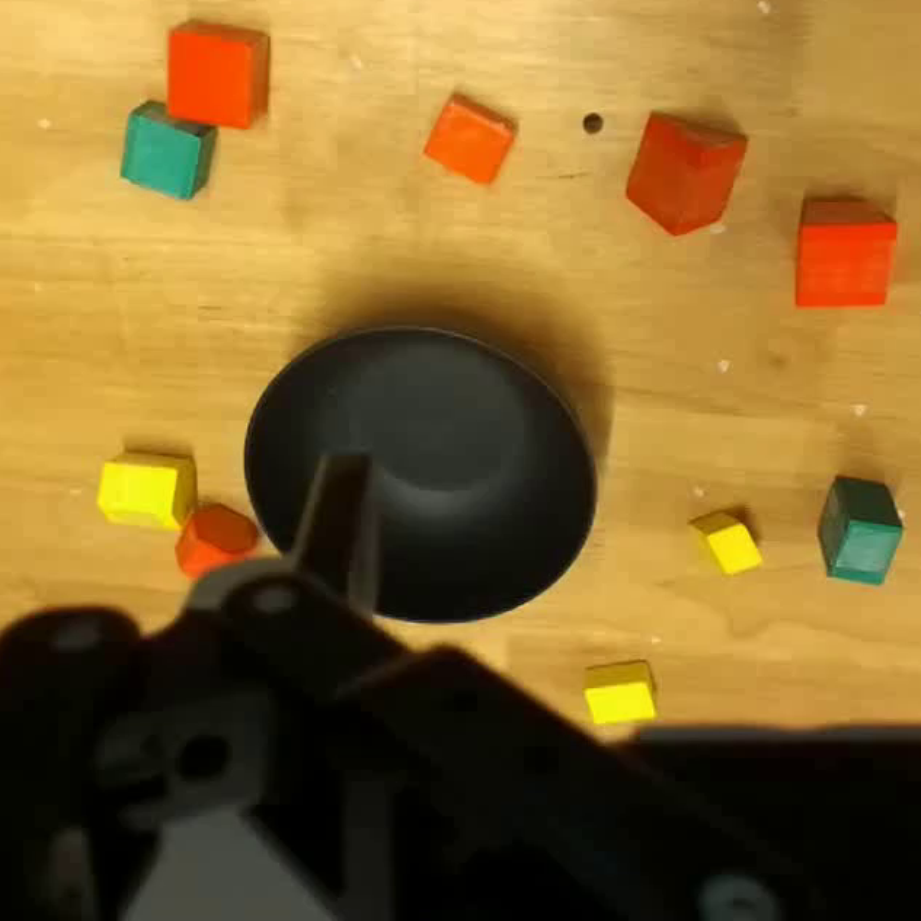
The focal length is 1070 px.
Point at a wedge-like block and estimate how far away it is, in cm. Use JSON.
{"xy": [686, 173], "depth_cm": 45.2}
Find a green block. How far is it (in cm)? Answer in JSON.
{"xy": [166, 153], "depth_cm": 48.6}
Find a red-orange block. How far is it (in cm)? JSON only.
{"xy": [214, 539], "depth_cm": 58.7}
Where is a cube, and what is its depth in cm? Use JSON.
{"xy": [214, 76], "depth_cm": 46.3}
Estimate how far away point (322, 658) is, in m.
0.103
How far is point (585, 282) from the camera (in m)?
0.519
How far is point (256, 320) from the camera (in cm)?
55.1
